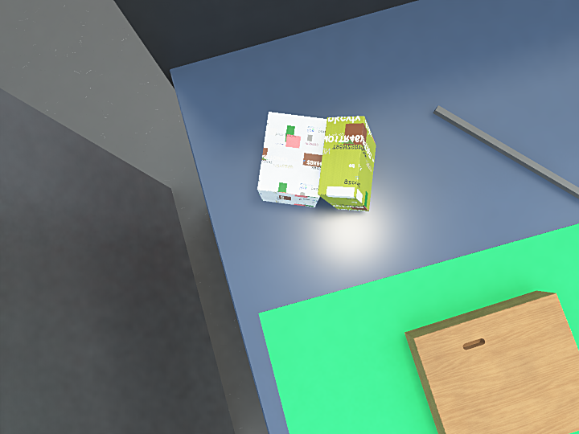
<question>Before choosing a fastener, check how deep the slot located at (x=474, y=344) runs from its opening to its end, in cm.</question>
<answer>1</answer>
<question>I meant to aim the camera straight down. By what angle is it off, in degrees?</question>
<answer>7</answer>
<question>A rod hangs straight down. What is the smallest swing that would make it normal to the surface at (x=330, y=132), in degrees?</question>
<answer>22</answer>
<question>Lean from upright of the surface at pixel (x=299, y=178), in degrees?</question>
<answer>90</answer>
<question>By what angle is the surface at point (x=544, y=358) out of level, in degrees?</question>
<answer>0</answer>
